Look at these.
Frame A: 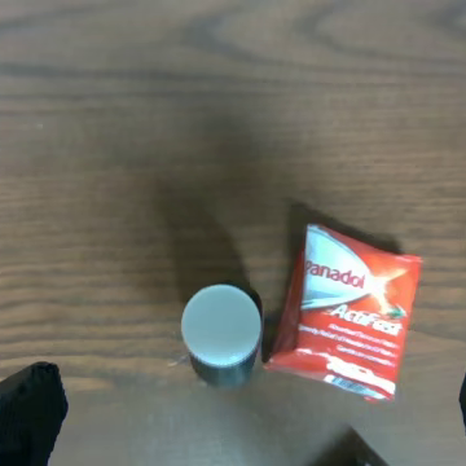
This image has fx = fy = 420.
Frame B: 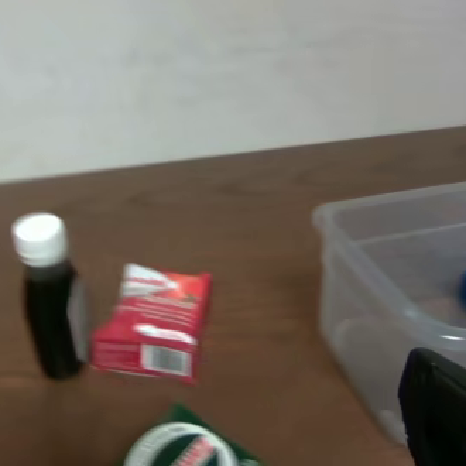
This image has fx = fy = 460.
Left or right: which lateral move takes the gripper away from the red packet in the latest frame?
Right
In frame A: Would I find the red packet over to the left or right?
Right
